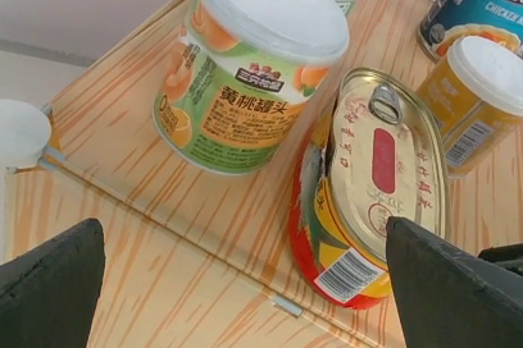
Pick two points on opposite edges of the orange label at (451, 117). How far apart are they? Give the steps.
Actual size ≈ 5.9 cm
Endpoints: (417, 89), (489, 148)
Size in the image = √((489 − 417)² + (148 − 89)²) = 93 px
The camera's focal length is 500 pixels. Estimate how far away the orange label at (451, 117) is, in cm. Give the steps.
Depth = focal length × actual size ÷ size in the image = 500 × 5.9 ÷ 93 = 31.7 cm
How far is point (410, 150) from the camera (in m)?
0.276
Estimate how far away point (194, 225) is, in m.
0.232
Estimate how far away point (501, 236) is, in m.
0.320
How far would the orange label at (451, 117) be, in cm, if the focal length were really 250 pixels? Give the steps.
Depth = focal length × actual size ÷ size in the image = 250 × 5.9 ÷ 93 = 15.9 cm
